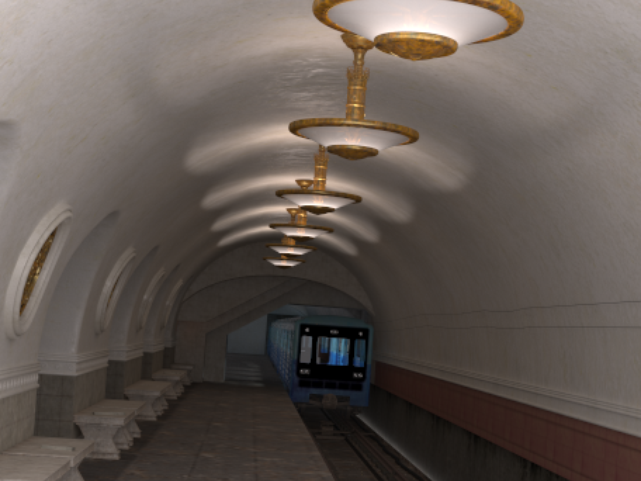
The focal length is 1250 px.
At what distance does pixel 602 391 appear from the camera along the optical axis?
40.4ft

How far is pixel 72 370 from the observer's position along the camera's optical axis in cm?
1484

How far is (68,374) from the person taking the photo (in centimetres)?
1482

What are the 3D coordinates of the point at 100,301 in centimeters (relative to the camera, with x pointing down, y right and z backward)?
(79, -281, -1600)

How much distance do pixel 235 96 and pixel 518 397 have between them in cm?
659

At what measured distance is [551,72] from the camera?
905 centimetres

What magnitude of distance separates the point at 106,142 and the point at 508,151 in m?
3.85

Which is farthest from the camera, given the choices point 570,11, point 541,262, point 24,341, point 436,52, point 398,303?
point 398,303

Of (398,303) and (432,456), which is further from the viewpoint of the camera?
(398,303)

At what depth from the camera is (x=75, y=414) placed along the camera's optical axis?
49.2 ft

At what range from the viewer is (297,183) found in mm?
19321

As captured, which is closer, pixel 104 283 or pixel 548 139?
pixel 548 139

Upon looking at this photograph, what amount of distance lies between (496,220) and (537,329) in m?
1.49

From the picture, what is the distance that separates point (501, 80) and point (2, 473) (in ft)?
16.0

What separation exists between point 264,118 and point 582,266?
3664 mm

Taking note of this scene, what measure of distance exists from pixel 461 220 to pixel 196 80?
265 inches

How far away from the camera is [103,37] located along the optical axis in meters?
7.57

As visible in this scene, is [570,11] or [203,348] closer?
[570,11]

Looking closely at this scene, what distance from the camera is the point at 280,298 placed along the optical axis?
36.0 m

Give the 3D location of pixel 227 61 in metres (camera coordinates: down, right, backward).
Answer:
(-1.41, -0.73, -9.93)

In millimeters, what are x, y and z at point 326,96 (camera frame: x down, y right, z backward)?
(-1399, 64, -12256)

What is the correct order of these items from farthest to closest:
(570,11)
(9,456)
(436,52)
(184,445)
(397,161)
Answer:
(184,445) > (397,161) > (9,456) > (570,11) > (436,52)

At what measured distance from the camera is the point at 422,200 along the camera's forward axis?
17.1m
